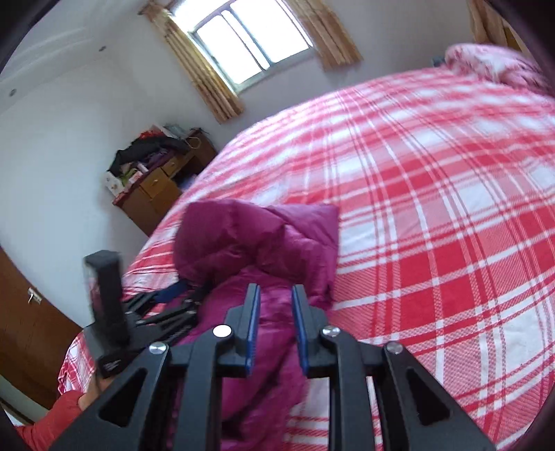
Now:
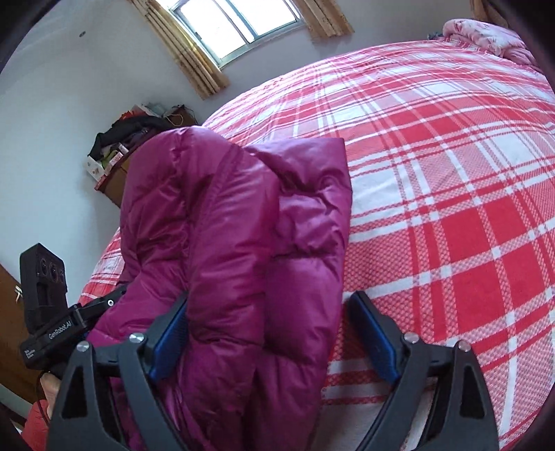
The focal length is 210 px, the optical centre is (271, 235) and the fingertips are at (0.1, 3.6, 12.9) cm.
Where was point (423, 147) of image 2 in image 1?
[399, 202]
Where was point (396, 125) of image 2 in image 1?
[384, 180]
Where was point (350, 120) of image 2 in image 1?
[349, 172]
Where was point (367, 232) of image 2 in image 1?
[348, 267]
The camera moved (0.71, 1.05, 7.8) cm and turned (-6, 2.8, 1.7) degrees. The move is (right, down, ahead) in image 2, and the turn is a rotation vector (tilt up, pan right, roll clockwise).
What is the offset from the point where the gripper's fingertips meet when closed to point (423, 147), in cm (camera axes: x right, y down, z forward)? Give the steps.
Match in image 1: (399, 202)
Lens distortion: too large to triangulate
Depth by eye ≈ 13.3 cm
Right of the camera ≈ 13.0 cm
Down from the camera ≈ -7.5 cm
From the fingertips = (right, down, depth) - fingertips = (13.0, -7.5, 13.3) - (0.1, 3.6, 12.9) = (12.9, -11.1, 0.4) cm
If I closed now, would that point be between the fingertips? no
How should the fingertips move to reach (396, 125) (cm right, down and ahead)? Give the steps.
Match in image 1: (384, 180)
Lens distortion: too large to triangulate
Depth by eye ≈ 16.7 cm
Right of the camera ≈ 12.9 cm
Down from the camera ≈ -11.3 cm
From the fingertips = (right, down, depth) - fingertips = (12.9, -11.3, 16.7) - (0.1, 3.6, 12.9) = (12.8, -14.9, 3.8) cm
If I closed now, would that point be between the fingertips? no
